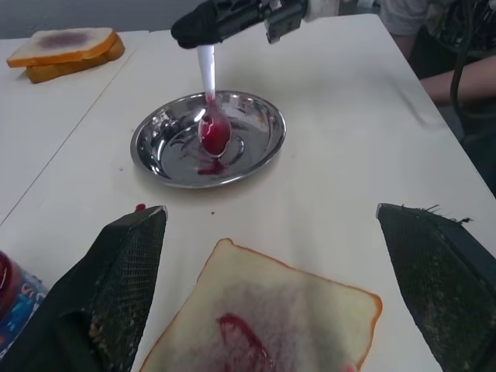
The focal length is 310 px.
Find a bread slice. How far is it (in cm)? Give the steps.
Pixel: (257, 314)
Opposite edges: (183, 305), (381, 305)
Span in the image = 381 - 183 = 198 px
Actual span ≈ 11.5 cm
Depth = focal length * actual span / span in the image = 310 * 11.5 / 198 = 18.0 cm
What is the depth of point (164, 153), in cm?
29.3
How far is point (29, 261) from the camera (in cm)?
22.5
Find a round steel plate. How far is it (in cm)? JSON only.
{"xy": [167, 151], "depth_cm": 29.6}
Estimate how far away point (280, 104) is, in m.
0.34
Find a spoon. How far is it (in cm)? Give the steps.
Pixel: (214, 127)
Opposite edges: (213, 46), (215, 156)
Span in the image = sqrt((215 - 213)^2 + (156 - 46)^2) = 110 px
Actual span ≈ 9.3 cm
Depth = focal length * actual span / span in the image = 310 * 9.3 / 110 = 26.2 cm
